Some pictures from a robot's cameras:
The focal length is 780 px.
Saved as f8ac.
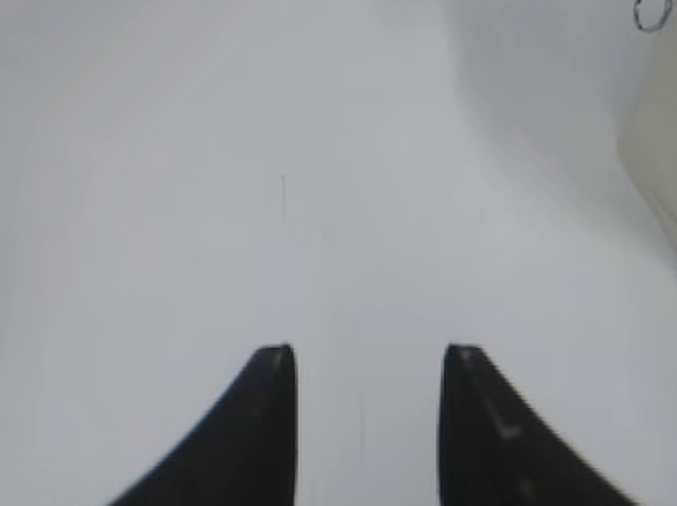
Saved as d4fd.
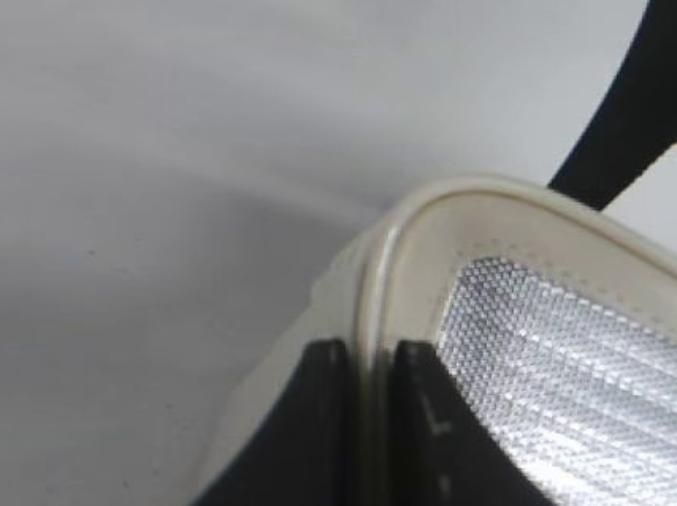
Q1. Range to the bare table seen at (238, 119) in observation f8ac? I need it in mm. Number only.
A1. 498

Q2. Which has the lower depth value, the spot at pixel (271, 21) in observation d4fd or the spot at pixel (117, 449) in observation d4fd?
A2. spot at pixel (117, 449) in observation d4fd

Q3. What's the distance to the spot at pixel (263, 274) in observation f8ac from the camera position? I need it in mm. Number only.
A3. 425

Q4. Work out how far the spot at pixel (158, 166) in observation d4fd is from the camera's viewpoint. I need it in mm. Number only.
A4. 269

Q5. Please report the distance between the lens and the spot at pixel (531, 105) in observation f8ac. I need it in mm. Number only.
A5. 514

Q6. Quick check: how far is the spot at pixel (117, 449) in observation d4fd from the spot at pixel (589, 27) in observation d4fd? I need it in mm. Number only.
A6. 249

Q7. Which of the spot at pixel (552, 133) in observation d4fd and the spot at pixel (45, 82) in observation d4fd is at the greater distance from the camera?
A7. spot at pixel (552, 133) in observation d4fd

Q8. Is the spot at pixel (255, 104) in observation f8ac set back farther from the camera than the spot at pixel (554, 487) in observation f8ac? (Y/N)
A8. Y

